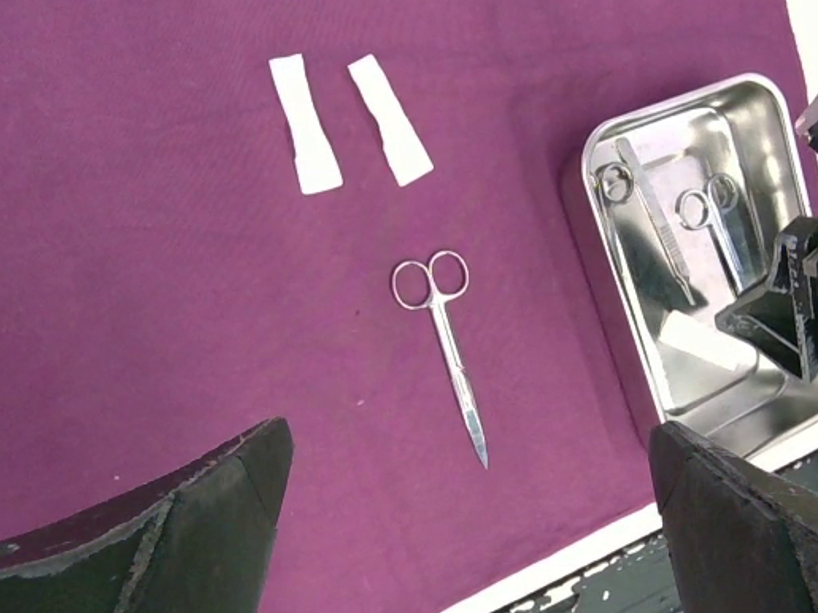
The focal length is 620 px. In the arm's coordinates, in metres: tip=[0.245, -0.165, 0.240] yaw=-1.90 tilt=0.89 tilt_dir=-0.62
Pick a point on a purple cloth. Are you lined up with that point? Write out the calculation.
Purple cloth: at (158, 297)
Where the gripper would land, going straight down: (350, 381)
Gap right in the image ≈ -0.102 m
Gap up in the image ≈ 0.048 m
Image right, in the arm's axes = (cos(yaw), sin(yaw)) = (cos(-1.90), sin(-1.90)) = (-0.323, -0.946)
Image up, in the arm's axes = (-sin(yaw), cos(yaw)) = (0.946, -0.323)
Move = gap right × image right + gap up × image up = -0.102 × (-0.323, -0.946) + 0.048 × (0.946, -0.323) = (0.078, 0.081) m
New position = tip + move = (0.245, -0.165) + (0.078, 0.081) = (0.323, -0.084) m
Length of the move = √(0.078² + 0.081²) = 0.112 m
Lined up (within 0.02 m)? 0.112 ≥ 0.02, so no
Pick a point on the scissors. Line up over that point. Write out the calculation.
Scissors: at (439, 297)
Where the gripper would land, going straight down: (350, 381)
Gap right in the image ≈ 0.054 m
Gap up in the image ≈ 0.049 m
Image right, in the arm's axes = (cos(yaw), sin(yaw)) = (cos(-1.90), sin(-1.90)) = (-0.323, -0.946)
Image up, in the arm's axes = (-sin(yaw), cos(yaw)) = (0.946, -0.323)
Move = gap right × image right + gap up × image up = 0.054 × (-0.323, -0.946) + 0.049 × (0.946, -0.323) = (0.029, -0.067) m
New position = tip + move = (0.245, -0.165) + (0.029, -0.067) = (0.274, -0.232) m
Length of the move = √(0.029² + (-0.067)²) = 0.073 m
Lined up to begin with (within 0.02 m)? 0.073 ≥ 0.02, so no
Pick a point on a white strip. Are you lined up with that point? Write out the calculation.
White strip: at (316, 162)
Where the gripper would land, going straight down: (350, 381)
Gap right in the image ≈ -0.018 m
Gap up in the image ≈ 0.124 m
Image right, in the arm's axes = (cos(yaw), sin(yaw)) = (cos(-1.90), sin(-1.90)) = (-0.323, -0.946)
Image up, in the arm's axes = (-sin(yaw), cos(yaw)) = (0.946, -0.323)
Move = gap right × image right + gap up × image up = -0.018 × (-0.323, -0.946) + 0.124 × (0.946, -0.323) = (0.123, -0.023) m
New position = tip + move = (0.245, -0.165) + (0.123, -0.023) = (0.368, -0.188) m
Length of the move = √(0.123² + (-0.023)²) = 0.125 m
Lined up (within 0.02 m)? 0.125 ≥ 0.02, so no
